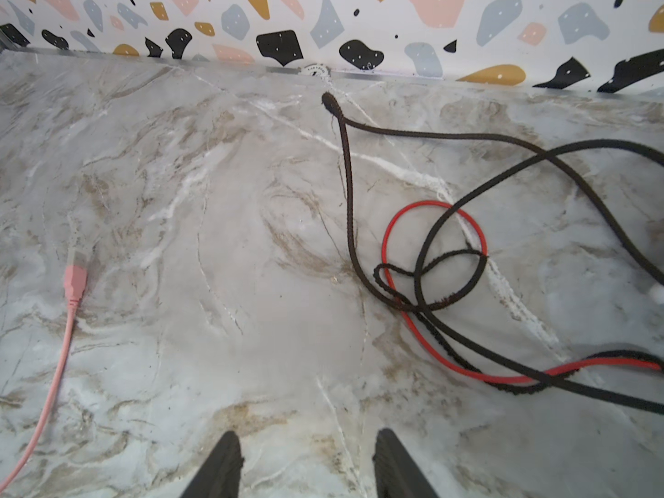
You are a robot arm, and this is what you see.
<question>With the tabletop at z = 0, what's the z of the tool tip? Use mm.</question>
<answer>105 mm</answer>
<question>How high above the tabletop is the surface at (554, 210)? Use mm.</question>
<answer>0 mm</answer>
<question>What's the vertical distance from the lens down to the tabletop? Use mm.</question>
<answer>210 mm</answer>
